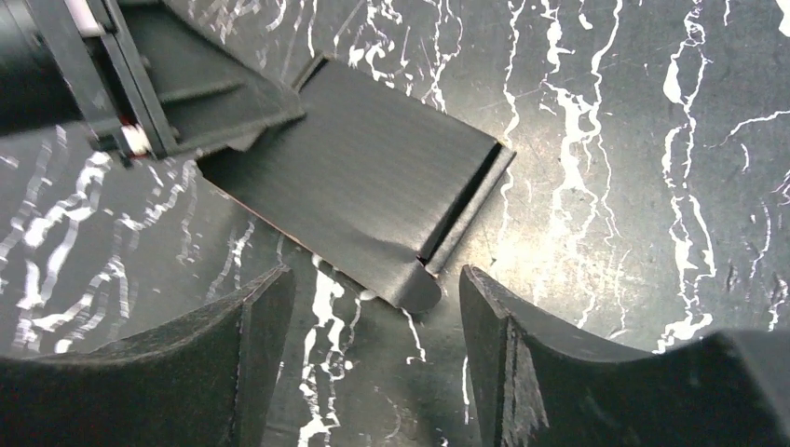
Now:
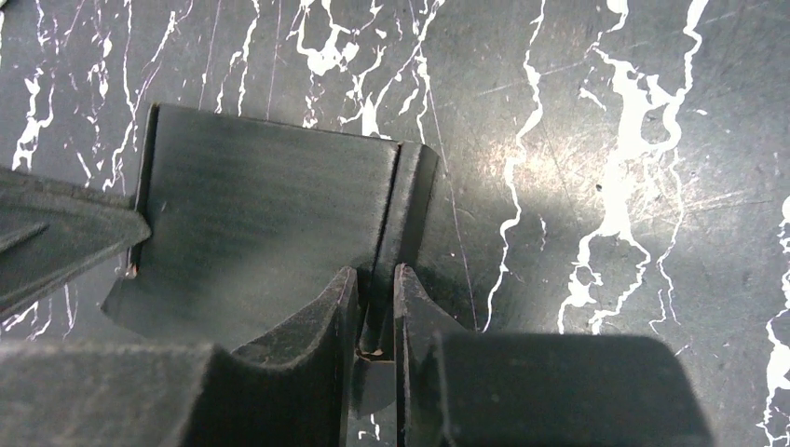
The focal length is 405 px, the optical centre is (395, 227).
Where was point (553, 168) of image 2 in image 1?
[530, 150]
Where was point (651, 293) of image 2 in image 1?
[602, 220]
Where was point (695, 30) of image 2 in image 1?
[597, 72]
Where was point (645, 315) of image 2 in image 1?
[600, 234]
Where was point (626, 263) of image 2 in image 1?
[583, 203]
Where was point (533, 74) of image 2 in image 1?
[510, 96]
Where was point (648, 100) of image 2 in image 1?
[579, 108]
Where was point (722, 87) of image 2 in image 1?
[617, 100]
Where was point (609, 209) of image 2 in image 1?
[567, 172]
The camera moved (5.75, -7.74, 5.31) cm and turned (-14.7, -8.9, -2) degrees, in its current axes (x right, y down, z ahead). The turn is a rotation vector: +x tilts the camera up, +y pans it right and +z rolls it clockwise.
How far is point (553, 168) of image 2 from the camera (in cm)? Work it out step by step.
In image 1: (530, 150)
Lens distortion: small
Without the rotation = (530, 150) rotated by (14.7, 8.9, 2) degrees = (626, 31)
Disparity in y = 31 − 168 = -137 px
Pixels from centre = 31 − 227 = -196 px
Depth = (focal length × move down − pixels from centre × move ahead) ÷ disparity = (405 × (-7.74) − (-196) × 5.31) ÷ (-137) = (-3134.7 − (-1040.76)) ÷ (-137) = -2093.94 ÷ (-137) = 15.3 cm
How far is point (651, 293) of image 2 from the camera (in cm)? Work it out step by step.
In image 1: (602, 220)
Lens distortion: small
Without the rotation = (602, 220) rotated by (14.7, 8.9, 2) degrees = (702, 116)
Disparity in y = 116 − 293 = -177 px
Pixels from centre = 116 − 227 = -111 px
Depth = (focal length × move down − pixels from centre × move ahead) ÷ disparity = (405 × (-7.74) − (-111) × 5.31) ÷ (-177) = (-3134.7 − (-589.41)) ÷ (-177) = -2545.29 ÷ (-177) = 14.4 cm
